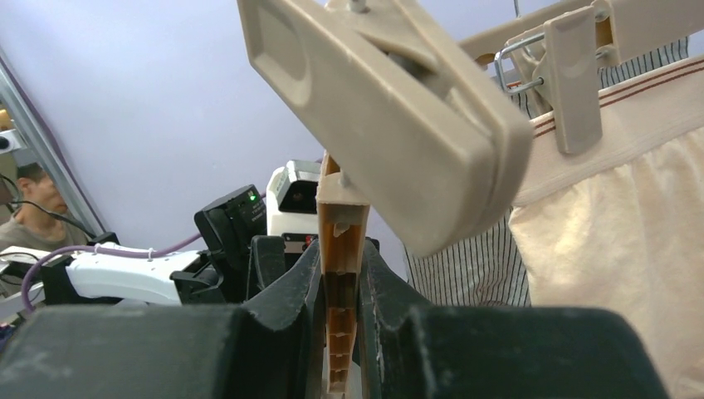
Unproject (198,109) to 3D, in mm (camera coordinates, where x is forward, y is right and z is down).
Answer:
(685, -285, -181)

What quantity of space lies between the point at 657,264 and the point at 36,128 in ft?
2.936

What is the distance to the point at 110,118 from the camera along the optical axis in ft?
2.235

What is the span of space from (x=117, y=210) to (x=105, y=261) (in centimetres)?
35.8

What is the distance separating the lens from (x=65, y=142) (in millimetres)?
691

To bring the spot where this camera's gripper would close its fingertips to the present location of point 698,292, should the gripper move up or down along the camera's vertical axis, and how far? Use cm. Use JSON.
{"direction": "down", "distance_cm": 2.8}

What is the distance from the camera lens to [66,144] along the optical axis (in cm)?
69.2

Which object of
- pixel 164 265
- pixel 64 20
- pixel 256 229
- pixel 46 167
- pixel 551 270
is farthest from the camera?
pixel 46 167

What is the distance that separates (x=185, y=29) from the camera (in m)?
0.641

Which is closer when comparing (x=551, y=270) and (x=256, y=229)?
(x=551, y=270)

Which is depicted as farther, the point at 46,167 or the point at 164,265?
the point at 46,167

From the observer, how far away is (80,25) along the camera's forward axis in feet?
2.071

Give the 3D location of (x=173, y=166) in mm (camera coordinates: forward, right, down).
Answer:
(716, -348, -75)

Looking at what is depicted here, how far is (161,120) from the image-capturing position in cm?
68.8

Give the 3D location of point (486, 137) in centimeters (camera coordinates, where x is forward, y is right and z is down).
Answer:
(5.8, 2.3, -1.1)

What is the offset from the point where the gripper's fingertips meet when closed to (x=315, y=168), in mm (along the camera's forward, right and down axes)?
(141, -23, -47)

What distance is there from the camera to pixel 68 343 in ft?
0.105

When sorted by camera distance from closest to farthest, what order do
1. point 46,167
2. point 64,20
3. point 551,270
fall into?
point 551,270, point 64,20, point 46,167

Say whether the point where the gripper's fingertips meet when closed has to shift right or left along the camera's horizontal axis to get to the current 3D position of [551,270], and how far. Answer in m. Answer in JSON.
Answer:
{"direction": "right", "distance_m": 0.108}

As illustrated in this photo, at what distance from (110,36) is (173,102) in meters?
0.150

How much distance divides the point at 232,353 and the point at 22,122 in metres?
0.864

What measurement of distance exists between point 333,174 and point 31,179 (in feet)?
2.766

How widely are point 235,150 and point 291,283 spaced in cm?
66.3

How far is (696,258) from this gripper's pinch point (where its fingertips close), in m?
0.184

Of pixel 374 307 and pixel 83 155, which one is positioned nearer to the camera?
pixel 374 307

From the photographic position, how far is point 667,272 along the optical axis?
0.599ft

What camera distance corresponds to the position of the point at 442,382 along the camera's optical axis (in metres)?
0.031
